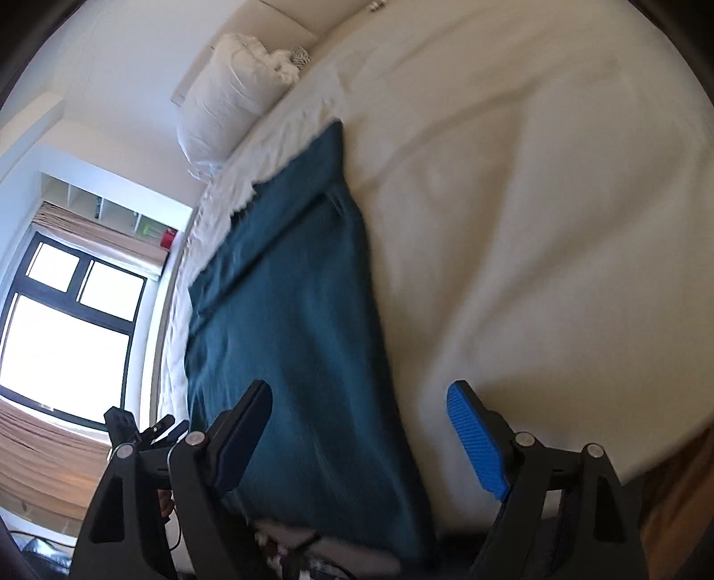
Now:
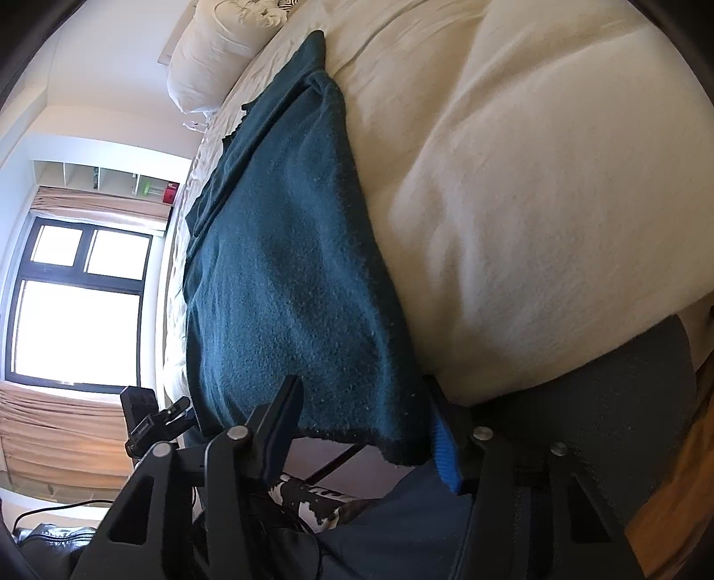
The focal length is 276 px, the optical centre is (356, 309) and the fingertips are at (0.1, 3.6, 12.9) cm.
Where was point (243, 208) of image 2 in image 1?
[259, 319]
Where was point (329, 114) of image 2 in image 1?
[354, 257]
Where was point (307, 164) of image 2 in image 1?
[330, 308]
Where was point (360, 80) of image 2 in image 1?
[386, 219]
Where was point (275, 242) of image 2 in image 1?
[298, 376]
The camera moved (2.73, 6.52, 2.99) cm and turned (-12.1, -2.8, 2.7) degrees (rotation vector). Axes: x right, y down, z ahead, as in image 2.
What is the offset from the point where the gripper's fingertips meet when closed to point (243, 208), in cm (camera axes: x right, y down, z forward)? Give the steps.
In image 1: (259, 319)
Lens distortion: too large to triangulate
Depth ≈ 28.2 cm
Right of the camera ≈ -12.9 cm
Down from the camera ≈ -11.5 cm
From the fingertips = (right, down, depth) - fingertips = (-12.9, -11.5, 28.2) - (0.1, 3.6, 12.9) = (-13.0, -15.1, 15.3) cm
Between the fingers? no
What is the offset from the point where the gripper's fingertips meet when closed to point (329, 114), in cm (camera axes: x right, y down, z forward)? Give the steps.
In image 1: (354, 257)
Lens distortion: too large to triangulate
Depth ≈ 17.2 cm
Right of the camera ≈ -2.1 cm
Down from the camera ≈ -15.0 cm
From the fingertips = (right, down, depth) - fingertips = (-2.1, -15.0, 17.2) - (0.1, 3.6, 12.9) = (-2.2, -18.6, 4.3) cm
Between the fingers? no
